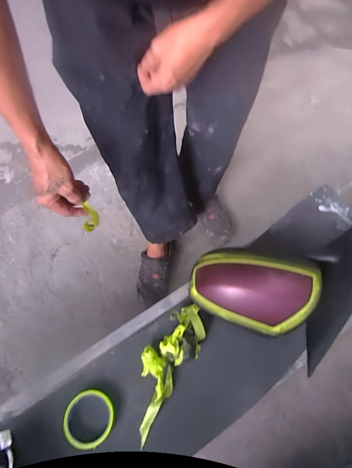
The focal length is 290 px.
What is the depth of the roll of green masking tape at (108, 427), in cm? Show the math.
Edge pixels: (88, 389), (88, 450)
Physical size ≈ 11.3 cm
Size in the image = 450 - 389 = 61 px
Distance from the camera = focal length · physical size / size in the image = 290 · 11.3 / 61 = 53.7 cm
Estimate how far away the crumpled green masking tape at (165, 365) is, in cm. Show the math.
Edge pixels: (193, 304), (141, 449)
Physical size ≈ 29.8 cm
Size in the image = √((193 - 141)² + (449 - 304)²) = 154 px
Distance from the camera = focal length · physical size / size in the image = 290 · 29.8 / 154 = 56.1 cm
